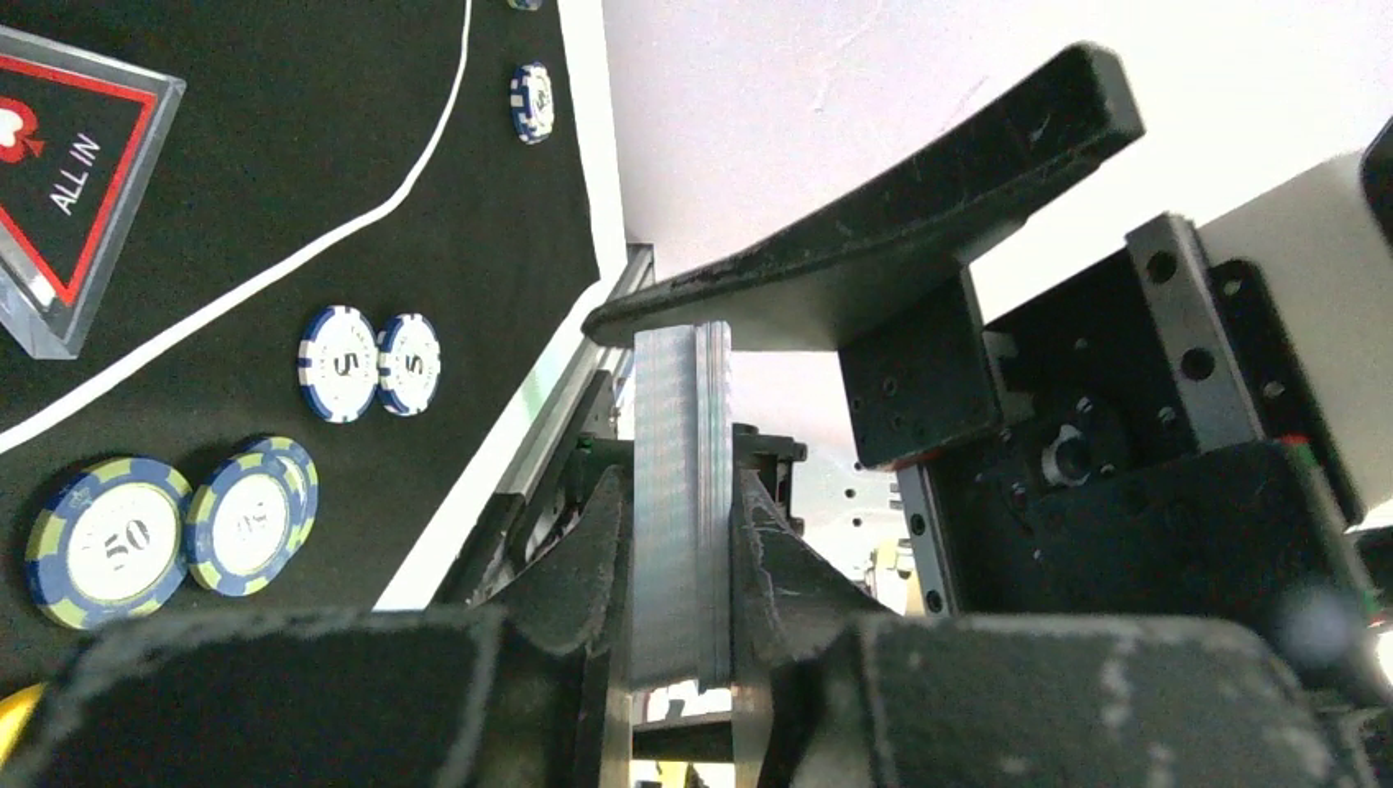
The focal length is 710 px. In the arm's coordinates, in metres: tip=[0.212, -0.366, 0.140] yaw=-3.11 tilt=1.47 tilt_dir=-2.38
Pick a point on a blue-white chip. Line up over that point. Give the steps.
Blue-white chip: pixel (104, 558)
Spot straight below the gripper: (689, 479)
Error right in the picture ≈ -0.012 m
Error up in the picture ≈ -0.021 m
Picture right, in the arm's axes = (cos(yaw), sin(yaw)) = (cos(-3.11), sin(-3.11)) = (-1.000, -0.032)
Picture up, in the arm's axes = (-sin(yaw), cos(yaw)) = (0.032, -1.000)
Move = error right × picture right + error up × picture up = -0.012 × (-1.000, -0.032) + (-0.021) × (0.032, -1.000) = (0.011, 0.021) m
New position = tip + move = (0.212, -0.366) + (0.011, 0.021) = (0.223, -0.345) m
Length of the move = √(0.011² + 0.021²) = 0.024 m
Lined up to begin with (within 0.02 m)? 0.024 ≥ 0.02, so no
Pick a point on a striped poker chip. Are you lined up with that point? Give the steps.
Striped poker chip: pixel (529, 89)
Spot straight below the gripper: (689, 479)
Error right in the picture ≈ 0.239 m, ignoring height (the point only appears left of the landing spot because of the viewpoint)
Error up in the picture ≈ 0.143 m
Picture right, in the arm's axes = (cos(yaw), sin(yaw)) = (cos(-3.11), sin(-3.11)) = (-1.000, -0.032)
Picture up, in the arm's axes = (-sin(yaw), cos(yaw)) = (0.032, -1.000)
Move = error right × picture right + error up × picture up = 0.239 × (-1.000, -0.032) + 0.143 × (0.032, -1.000) = (-0.234, -0.151) m
New position = tip + move = (0.212, -0.366) + (-0.234, -0.151) = (-0.022, -0.517) m
Length of the move = √((-0.234)² + (-0.151)²) = 0.278 m
Lined up (within 0.02 m)? 0.278 ≥ 0.02, so no
